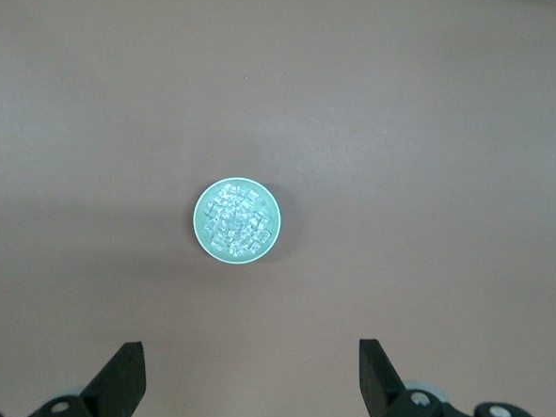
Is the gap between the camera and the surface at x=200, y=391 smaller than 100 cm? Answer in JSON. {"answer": true}
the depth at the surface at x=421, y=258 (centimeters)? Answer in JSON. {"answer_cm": 63.7}
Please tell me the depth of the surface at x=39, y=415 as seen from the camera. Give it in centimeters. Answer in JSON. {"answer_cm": 9.9}
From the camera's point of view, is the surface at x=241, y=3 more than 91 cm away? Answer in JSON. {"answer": false}
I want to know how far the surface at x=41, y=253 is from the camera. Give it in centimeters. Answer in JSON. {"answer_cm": 60.3}
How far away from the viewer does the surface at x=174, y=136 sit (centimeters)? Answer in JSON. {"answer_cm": 59.7}
